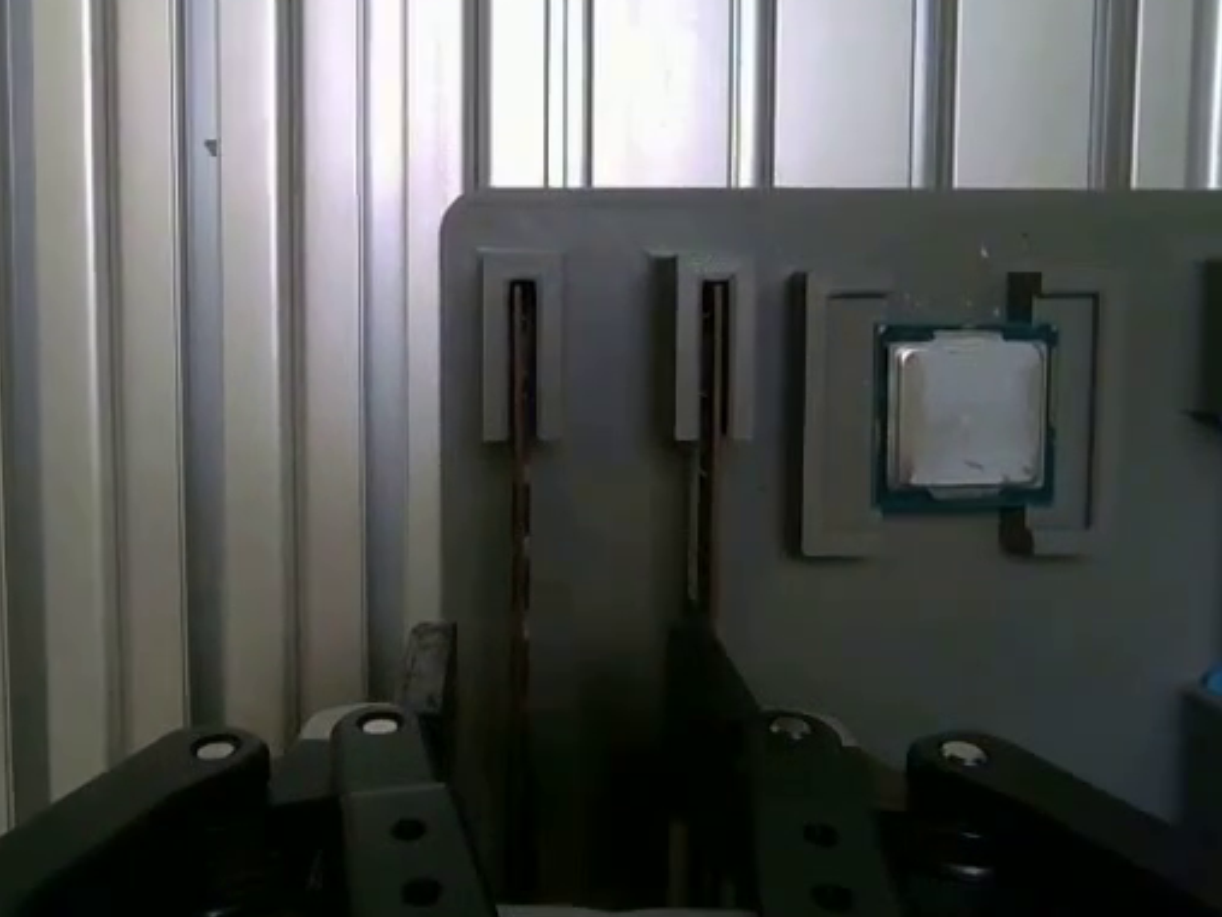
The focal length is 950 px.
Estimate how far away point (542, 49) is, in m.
0.202
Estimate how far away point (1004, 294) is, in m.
0.196
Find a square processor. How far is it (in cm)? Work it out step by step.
Location: (963, 419)
Opposite edges: (965, 328), (965, 509)
Size in pixels = 509 - 328 = 181 px
Actual size: about 3.7 cm
Distance = focal length * actual size / size in pixels = 950 * 3.7 / 181 = 19.4 cm
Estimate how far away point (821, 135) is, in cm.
20.2
